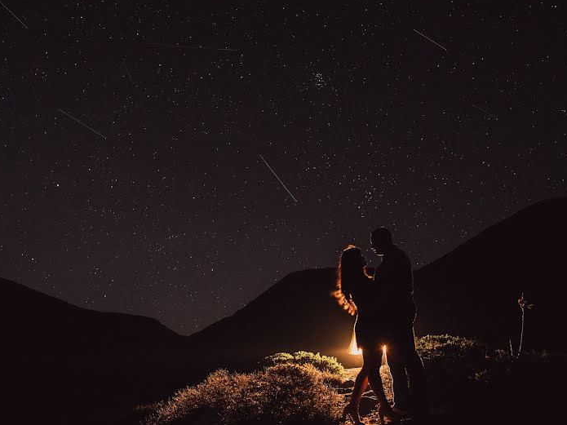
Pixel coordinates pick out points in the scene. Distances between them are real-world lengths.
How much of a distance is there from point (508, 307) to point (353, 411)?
39.1 metres

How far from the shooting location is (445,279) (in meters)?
51.1

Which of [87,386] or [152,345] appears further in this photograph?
[152,345]

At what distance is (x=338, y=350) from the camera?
37.5m

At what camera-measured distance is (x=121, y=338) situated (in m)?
61.4

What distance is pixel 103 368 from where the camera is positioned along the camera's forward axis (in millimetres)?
40421

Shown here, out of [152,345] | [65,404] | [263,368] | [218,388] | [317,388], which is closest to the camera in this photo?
[317,388]

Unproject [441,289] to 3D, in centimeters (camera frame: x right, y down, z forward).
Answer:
(1744, 852, 4886)

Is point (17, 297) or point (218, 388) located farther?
point (17, 297)

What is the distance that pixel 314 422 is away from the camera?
539 cm

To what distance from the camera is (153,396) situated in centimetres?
2109

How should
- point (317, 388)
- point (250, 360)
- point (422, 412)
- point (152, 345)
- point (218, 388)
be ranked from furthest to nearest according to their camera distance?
point (152, 345), point (250, 360), point (218, 388), point (317, 388), point (422, 412)

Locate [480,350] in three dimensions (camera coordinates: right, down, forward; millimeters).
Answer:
(4569, 3222, 10308)

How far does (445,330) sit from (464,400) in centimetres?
3436

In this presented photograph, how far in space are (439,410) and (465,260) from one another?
173 feet

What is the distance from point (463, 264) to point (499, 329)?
826 inches

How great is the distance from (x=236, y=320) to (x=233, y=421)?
208ft

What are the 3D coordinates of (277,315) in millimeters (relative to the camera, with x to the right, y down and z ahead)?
(-887, 15191, 64010)

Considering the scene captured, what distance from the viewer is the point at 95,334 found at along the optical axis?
59681 mm

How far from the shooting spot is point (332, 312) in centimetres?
6002

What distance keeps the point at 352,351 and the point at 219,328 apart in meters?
64.0

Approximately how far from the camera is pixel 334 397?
6645 mm
